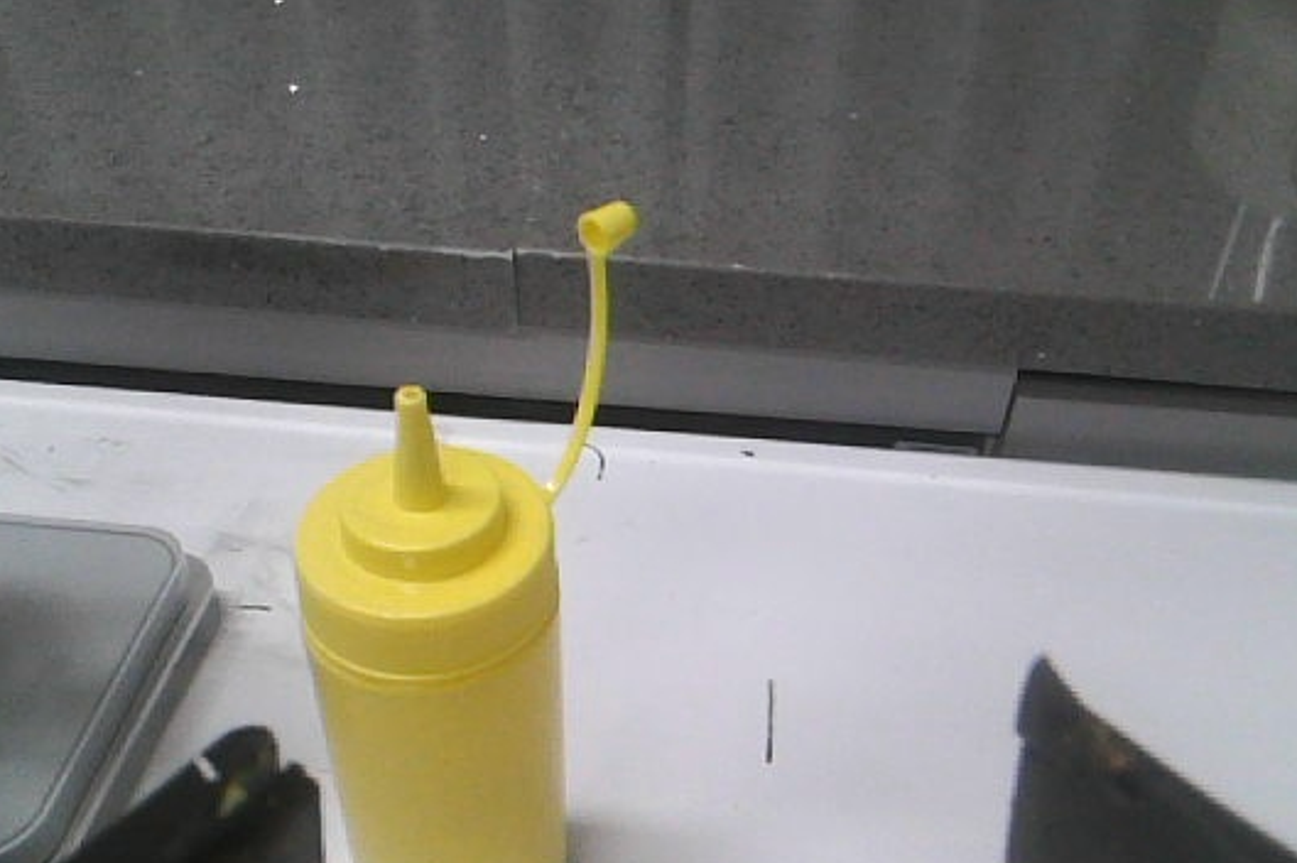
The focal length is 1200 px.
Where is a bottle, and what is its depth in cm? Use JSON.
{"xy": [425, 550], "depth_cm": 26.3}
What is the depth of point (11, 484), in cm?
53.0
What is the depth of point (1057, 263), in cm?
51.2
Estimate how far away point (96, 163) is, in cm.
56.1
